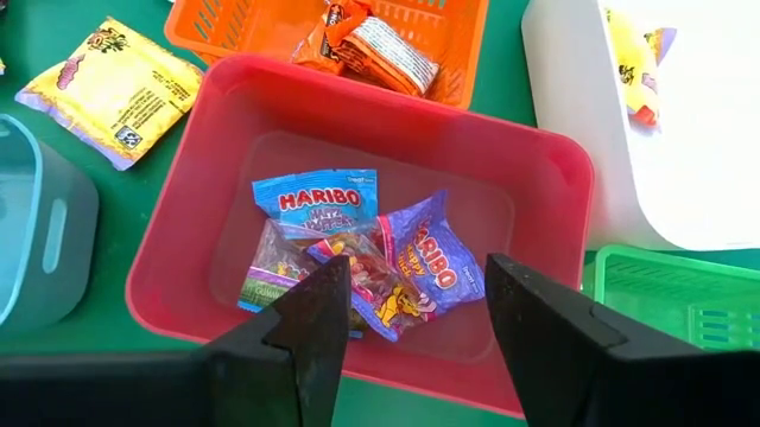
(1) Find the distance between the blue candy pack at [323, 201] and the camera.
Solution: 215 millimetres
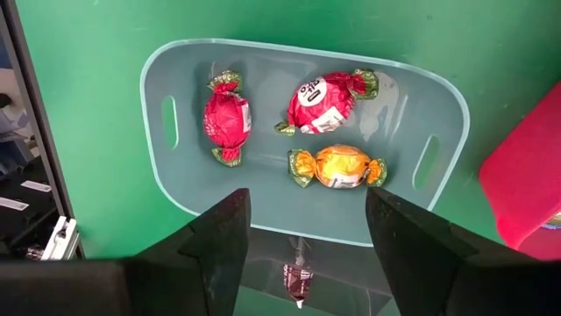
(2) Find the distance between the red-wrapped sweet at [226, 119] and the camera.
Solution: 181 millimetres
